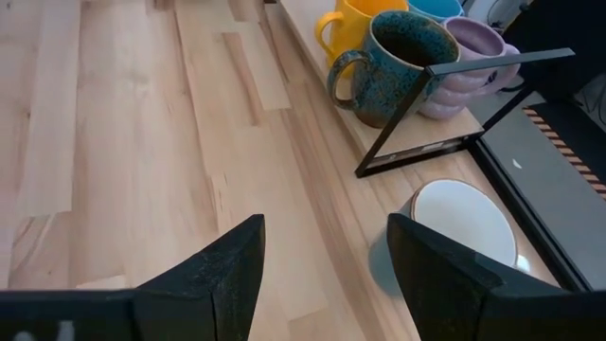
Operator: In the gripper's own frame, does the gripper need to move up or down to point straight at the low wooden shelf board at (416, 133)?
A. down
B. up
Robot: A
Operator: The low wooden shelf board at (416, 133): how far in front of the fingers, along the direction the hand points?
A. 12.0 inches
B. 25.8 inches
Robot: A
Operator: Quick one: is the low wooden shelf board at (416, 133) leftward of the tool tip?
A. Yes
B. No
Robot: B
